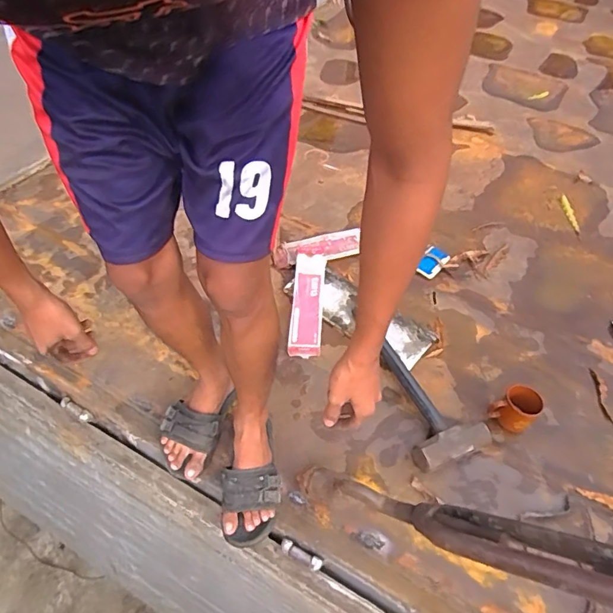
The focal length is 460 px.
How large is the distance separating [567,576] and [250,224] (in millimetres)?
562

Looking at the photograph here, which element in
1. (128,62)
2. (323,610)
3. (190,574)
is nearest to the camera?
(128,62)

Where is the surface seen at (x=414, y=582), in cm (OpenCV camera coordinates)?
(19.5, 49.8, 83.6)

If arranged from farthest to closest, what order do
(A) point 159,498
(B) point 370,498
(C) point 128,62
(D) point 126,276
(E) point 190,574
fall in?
(E) point 190,574, (A) point 159,498, (B) point 370,498, (D) point 126,276, (C) point 128,62

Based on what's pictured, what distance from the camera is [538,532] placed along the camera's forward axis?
0.635 meters

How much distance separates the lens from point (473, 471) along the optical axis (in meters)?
0.976

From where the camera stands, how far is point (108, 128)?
0.489m

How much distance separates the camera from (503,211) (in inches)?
59.67

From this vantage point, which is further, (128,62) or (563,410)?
(563,410)

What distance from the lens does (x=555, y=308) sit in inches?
49.07

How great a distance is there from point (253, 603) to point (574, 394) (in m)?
0.868

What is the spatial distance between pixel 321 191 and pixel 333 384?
3.415 feet

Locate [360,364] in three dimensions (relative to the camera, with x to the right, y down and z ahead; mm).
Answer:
(64, 68, 542)

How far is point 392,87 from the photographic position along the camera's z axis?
27.9cm

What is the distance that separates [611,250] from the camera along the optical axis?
4.556 feet

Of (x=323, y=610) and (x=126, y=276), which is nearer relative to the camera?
(x=126, y=276)

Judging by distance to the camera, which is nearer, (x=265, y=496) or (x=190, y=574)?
(x=265, y=496)

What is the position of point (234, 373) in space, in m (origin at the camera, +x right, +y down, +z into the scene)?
(-0.120, 0.111, 0.770)

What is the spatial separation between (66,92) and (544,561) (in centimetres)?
76.3

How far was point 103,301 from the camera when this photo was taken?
1172mm

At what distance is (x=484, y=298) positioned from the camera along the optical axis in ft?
4.107

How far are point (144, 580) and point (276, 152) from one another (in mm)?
1311

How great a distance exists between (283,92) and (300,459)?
2.340ft
